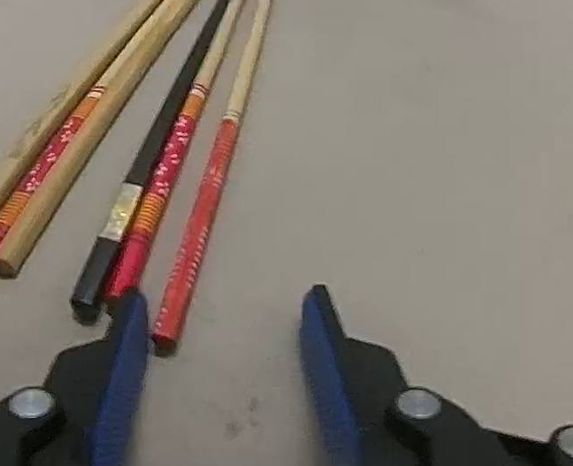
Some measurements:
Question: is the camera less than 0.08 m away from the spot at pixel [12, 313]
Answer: No.

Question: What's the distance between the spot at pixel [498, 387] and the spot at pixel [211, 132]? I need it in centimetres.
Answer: 12.1 cm.

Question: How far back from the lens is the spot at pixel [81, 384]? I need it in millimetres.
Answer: 86 mm.

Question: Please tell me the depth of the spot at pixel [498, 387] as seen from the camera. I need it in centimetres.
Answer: 13.0 cm.

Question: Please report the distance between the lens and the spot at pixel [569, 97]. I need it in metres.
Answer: 0.220 m.

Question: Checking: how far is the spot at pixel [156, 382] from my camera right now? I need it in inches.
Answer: 4.8 in.

